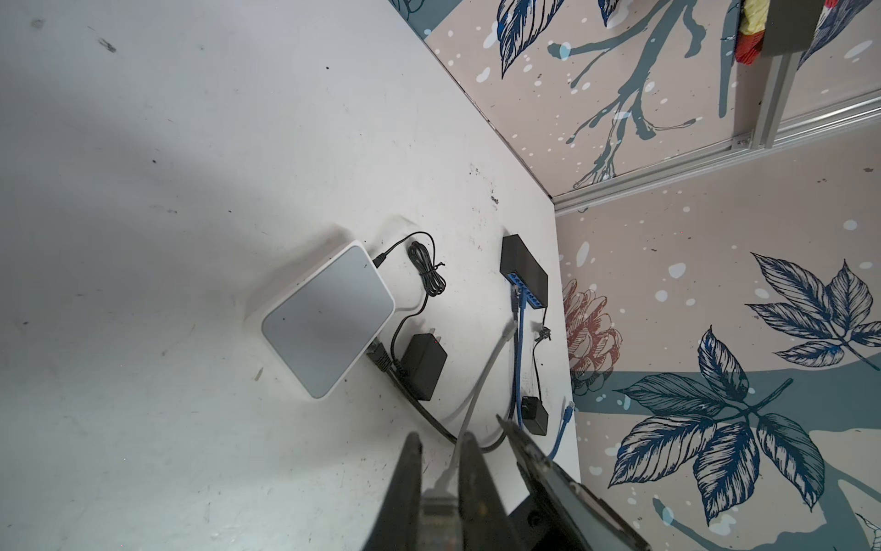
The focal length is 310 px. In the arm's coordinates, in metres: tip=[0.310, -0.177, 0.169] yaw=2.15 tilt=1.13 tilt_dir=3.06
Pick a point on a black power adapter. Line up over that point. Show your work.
Black power adapter: at (423, 360)
Going straight down, the gripper lands at: (225, 417)
Error right in the image ≈ 0.148 m
Error up in the image ≈ 0.037 m
Image right, in the arm's axes = (cos(yaw), sin(yaw)) = (cos(2.15), sin(2.15)) = (-0.547, 0.837)
Image up, in the arm's axes = (-sin(yaw), cos(yaw)) = (-0.837, -0.547)
Move = error right * image right + error up * image up = 0.148 * (-0.547, 0.837) + 0.037 * (-0.837, -0.547) = (-0.112, 0.104) m
Target = tip + move = (0.310, -0.177) + (-0.112, 0.104) = (0.198, -0.073) m
Distance to move = sqrt((-0.112)^2 + 0.104^2) = 0.153 m
Lined up to begin with (within 0.02 m)? 0.153 >= 0.02, so no
